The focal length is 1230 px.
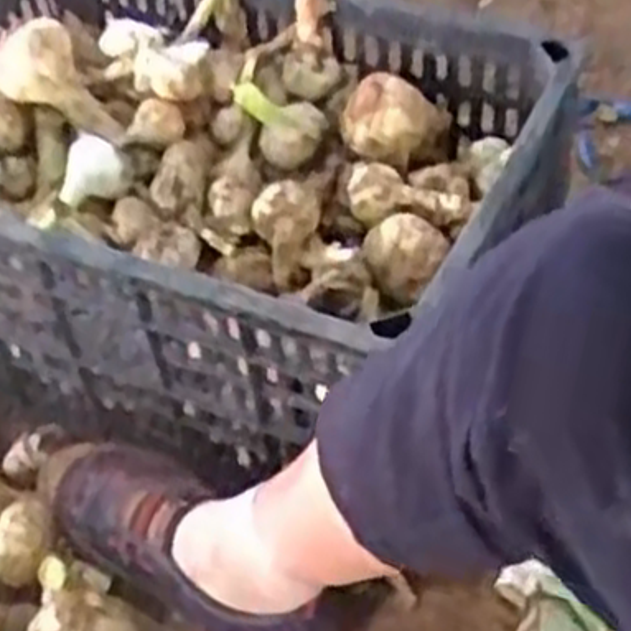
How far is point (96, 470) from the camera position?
80.7cm

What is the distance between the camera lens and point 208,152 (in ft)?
2.757

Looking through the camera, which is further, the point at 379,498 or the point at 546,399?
the point at 379,498

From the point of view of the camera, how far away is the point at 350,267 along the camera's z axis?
2.445ft

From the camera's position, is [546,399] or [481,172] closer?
[546,399]

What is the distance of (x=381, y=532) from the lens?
1.925 feet

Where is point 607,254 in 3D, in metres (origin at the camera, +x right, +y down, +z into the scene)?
(0.109, -0.023, 0.452)

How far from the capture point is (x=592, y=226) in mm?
457

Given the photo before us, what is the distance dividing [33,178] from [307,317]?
290mm

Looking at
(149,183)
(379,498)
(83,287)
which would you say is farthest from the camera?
(149,183)

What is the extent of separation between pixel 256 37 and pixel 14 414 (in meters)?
0.334

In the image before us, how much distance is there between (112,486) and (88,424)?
93 millimetres

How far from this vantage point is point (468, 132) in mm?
891

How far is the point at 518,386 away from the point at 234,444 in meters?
0.387

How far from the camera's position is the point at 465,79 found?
850mm

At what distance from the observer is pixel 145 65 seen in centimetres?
82.9

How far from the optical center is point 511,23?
3.948 ft

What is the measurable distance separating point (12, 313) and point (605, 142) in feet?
1.738

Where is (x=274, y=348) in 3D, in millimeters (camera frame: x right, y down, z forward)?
(-23, 19, 698)

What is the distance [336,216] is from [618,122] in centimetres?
36.5

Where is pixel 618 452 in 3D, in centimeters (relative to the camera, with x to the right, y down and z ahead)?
(10.7, 4.8, 42.9)

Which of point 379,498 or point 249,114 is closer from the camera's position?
point 379,498

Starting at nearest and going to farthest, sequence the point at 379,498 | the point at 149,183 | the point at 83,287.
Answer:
the point at 379,498
the point at 83,287
the point at 149,183
